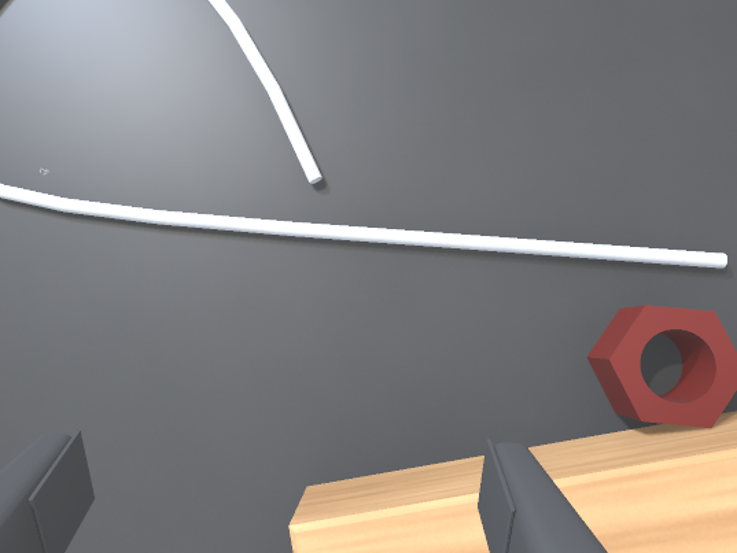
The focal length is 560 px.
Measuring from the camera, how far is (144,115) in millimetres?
186

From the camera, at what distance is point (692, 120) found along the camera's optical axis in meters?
0.183

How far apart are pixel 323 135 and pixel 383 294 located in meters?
0.057

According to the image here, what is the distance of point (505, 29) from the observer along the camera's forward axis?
188mm

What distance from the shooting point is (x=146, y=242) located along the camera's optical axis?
18.1 cm

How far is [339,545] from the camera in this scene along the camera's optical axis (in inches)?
5.24

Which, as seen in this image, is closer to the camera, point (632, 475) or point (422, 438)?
point (632, 475)

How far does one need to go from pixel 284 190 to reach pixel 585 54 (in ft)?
0.355

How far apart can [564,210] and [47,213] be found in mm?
171

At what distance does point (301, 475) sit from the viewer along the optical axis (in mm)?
173

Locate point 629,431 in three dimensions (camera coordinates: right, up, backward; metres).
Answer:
(0.077, -0.046, -0.170)

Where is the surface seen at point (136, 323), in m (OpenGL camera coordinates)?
(-0.076, -0.015, -0.178)

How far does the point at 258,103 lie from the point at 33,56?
0.270 ft

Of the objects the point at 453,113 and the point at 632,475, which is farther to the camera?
the point at 453,113

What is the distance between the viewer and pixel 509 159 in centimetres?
18.3

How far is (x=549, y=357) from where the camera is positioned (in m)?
0.176
